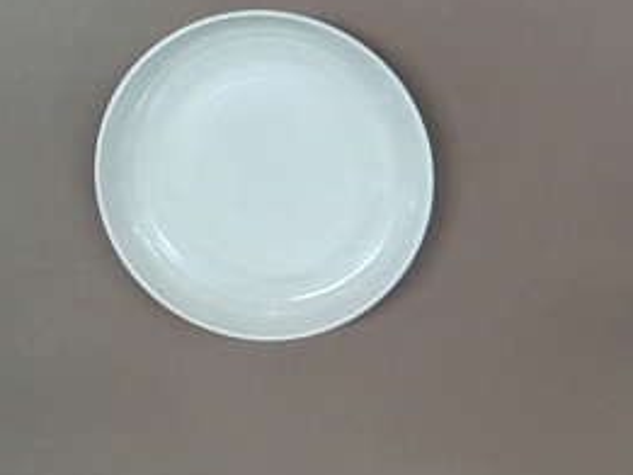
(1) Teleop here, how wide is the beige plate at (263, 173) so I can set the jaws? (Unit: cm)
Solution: ~20.0 centimeters
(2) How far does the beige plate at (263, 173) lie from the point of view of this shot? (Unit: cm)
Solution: ~56.9 centimeters
